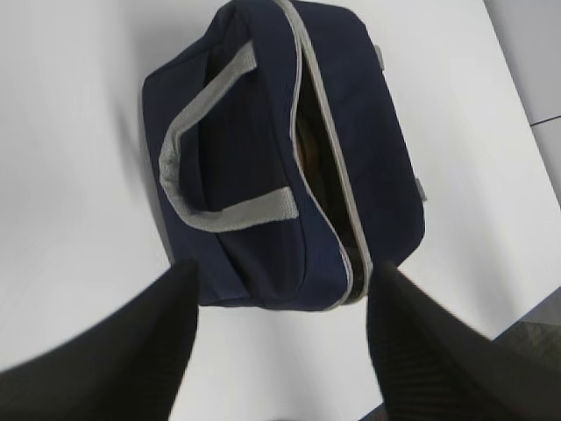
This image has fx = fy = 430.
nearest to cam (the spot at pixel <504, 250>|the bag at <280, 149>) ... bag at <280, 149>
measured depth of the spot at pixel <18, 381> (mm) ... 65
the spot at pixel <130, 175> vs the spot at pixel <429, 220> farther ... spot at pixel <429, 220>
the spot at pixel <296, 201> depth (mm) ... 254
